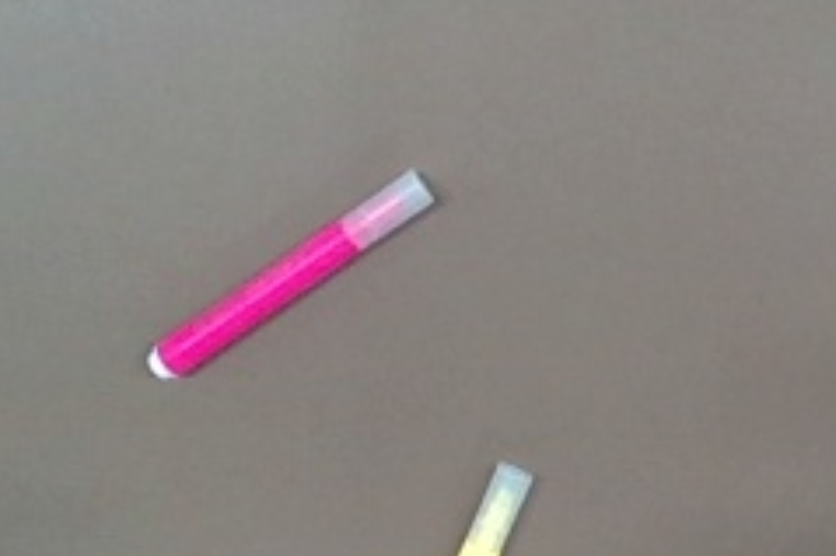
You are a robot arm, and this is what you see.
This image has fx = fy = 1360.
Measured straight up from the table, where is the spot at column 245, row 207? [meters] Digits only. 0.000
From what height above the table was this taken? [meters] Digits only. 0.544
